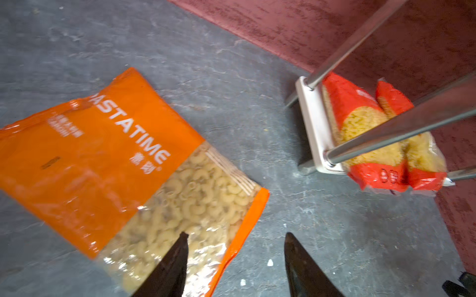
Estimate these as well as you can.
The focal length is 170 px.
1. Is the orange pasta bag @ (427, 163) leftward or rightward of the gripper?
right
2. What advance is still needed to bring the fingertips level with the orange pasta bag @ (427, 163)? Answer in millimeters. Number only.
190
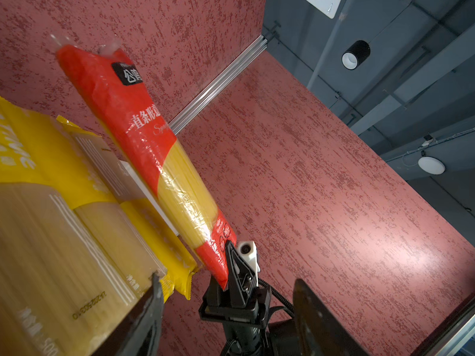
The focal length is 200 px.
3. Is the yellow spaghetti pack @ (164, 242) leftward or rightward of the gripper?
left
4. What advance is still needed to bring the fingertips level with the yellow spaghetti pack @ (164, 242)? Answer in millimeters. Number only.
163
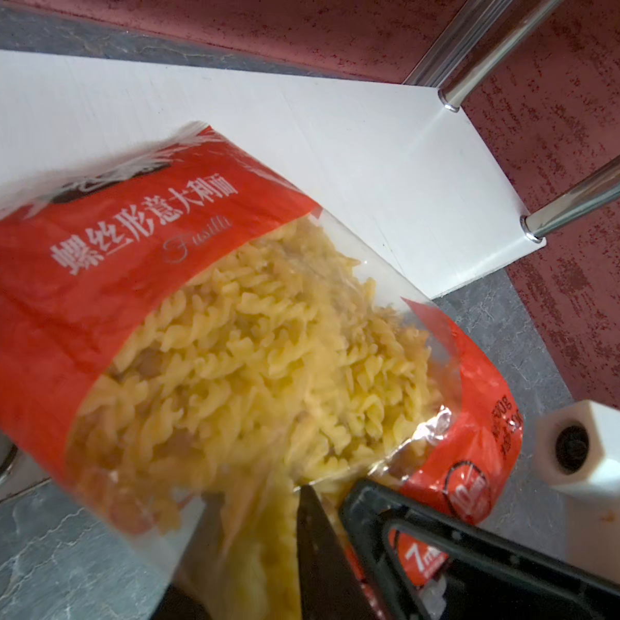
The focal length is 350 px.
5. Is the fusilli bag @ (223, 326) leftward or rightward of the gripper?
left
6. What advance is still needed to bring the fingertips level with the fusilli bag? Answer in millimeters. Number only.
26
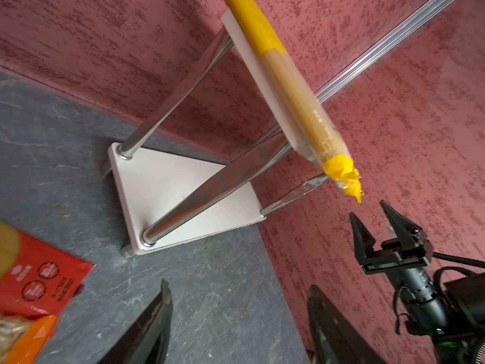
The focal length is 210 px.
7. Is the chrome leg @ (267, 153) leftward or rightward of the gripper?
right
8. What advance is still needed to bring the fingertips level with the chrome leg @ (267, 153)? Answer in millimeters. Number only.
161
